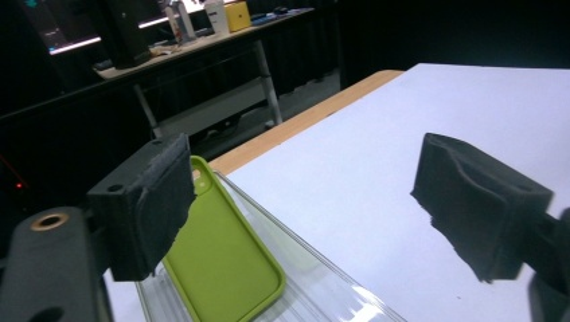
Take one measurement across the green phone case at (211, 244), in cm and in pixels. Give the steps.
Real size ≈ 7.1 cm
Opposite edges: (169, 274), (245, 221)
Apparent size = √((245 − 169)² + (274 − 221)²) = 93 px
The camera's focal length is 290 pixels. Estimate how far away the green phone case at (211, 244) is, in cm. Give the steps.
Depth = focal length × real size / apparent size = 290 × 7.1 / 93 = 22.1 cm
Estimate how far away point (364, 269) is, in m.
0.24
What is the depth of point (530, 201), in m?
0.06
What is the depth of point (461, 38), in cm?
101.0
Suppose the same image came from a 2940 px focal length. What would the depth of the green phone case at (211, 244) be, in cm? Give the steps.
Depth = focal length × real size / apparent size = 2940 × 7.1 / 93 = 224.5 cm
